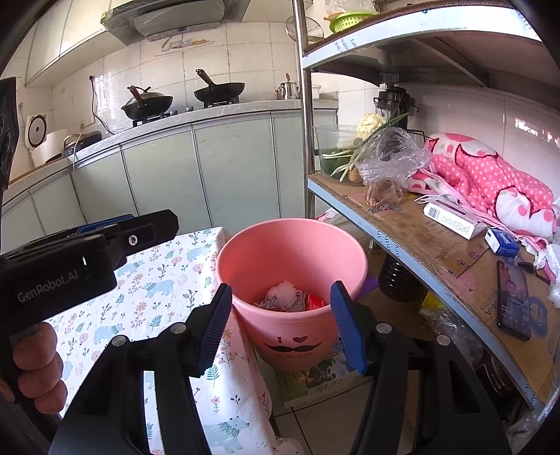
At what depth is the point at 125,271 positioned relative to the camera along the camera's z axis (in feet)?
1.172

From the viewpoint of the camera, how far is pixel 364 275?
26.4 centimetres

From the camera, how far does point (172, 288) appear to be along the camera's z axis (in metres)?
0.320

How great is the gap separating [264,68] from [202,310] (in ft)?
5.656

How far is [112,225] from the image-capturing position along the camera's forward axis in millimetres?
74

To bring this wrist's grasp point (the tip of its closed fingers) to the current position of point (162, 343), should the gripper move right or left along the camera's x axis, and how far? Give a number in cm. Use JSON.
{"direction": "left", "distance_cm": 4.7}

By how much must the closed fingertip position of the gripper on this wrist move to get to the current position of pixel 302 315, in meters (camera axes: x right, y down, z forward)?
(0.022, 0.055, 0.092)

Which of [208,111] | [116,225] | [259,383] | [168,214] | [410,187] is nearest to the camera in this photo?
[116,225]

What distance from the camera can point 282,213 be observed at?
4.140ft

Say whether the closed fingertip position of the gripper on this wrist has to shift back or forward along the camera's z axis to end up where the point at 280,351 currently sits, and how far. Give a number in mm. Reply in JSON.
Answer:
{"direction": "forward", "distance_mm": 171}

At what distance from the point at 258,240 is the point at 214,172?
762mm

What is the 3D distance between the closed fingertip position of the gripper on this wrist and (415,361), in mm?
87

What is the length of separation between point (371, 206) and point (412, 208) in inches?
3.82

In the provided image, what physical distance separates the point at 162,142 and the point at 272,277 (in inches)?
34.42

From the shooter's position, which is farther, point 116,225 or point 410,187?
point 410,187

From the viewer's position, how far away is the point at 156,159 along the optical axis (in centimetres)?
89.9

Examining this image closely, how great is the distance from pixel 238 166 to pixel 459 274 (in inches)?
40.47

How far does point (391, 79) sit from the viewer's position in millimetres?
572

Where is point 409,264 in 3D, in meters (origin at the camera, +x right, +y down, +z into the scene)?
(0.223, 0.058, 0.323)

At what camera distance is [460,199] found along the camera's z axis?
14.40 inches

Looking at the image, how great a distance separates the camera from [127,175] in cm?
87.6

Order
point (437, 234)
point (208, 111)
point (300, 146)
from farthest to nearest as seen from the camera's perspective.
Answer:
1. point (300, 146)
2. point (208, 111)
3. point (437, 234)

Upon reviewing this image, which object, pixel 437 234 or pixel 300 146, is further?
pixel 300 146

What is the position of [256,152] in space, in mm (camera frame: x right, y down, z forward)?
(-122, -403, 1045)

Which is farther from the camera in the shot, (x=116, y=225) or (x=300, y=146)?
(x=300, y=146)

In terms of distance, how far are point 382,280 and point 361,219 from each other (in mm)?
389

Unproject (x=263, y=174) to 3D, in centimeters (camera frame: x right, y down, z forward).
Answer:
(-9.3, -30.1, 111.2)
